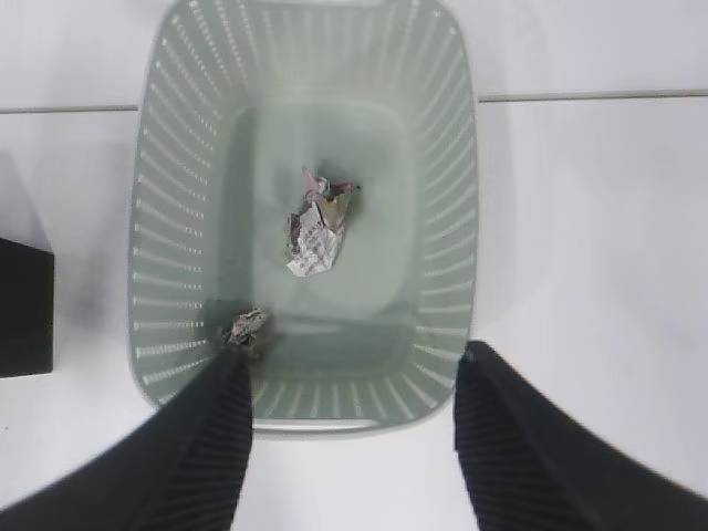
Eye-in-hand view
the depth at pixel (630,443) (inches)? 12.7 inches
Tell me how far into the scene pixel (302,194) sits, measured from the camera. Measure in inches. 13.4 inches
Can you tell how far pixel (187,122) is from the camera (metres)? 0.300 metres
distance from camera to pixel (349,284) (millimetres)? 333 millimetres
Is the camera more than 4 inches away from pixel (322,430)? Yes
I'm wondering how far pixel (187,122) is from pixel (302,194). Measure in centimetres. 8.0 centimetres
